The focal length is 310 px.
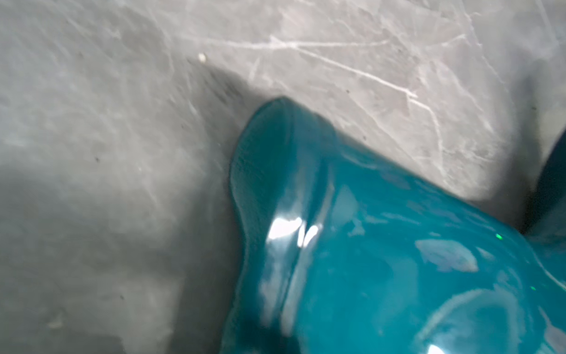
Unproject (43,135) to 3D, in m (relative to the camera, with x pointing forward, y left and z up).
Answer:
(0.081, 0.070, 0.011)

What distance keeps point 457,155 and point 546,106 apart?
14.2 cm

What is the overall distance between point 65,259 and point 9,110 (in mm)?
42

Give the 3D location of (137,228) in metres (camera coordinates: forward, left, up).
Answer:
(0.093, 0.047, -0.016)

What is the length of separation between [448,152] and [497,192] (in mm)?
58

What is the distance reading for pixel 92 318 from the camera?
0.08m

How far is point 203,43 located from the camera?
116 mm

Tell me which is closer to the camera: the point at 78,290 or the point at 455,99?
the point at 78,290

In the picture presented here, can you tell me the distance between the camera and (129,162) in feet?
0.31

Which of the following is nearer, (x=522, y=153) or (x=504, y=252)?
(x=504, y=252)

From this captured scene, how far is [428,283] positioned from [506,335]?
38 millimetres

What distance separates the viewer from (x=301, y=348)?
9.3 cm

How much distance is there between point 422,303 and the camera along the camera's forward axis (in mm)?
117

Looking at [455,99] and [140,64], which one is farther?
[455,99]

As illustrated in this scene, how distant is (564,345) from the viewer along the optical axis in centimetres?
13.5

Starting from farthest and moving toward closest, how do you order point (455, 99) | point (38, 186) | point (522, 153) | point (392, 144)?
point (522, 153) > point (455, 99) > point (392, 144) > point (38, 186)

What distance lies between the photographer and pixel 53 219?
7.9 cm

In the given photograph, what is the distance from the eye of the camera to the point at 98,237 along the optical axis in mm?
86

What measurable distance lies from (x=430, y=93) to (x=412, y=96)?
0.02 metres

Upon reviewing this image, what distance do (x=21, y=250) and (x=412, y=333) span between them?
12.8cm

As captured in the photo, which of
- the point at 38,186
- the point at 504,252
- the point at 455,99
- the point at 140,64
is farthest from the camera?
the point at 455,99

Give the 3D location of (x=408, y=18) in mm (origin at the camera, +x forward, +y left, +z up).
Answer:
(195, -67, 82)

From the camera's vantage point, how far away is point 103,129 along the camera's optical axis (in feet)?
0.30
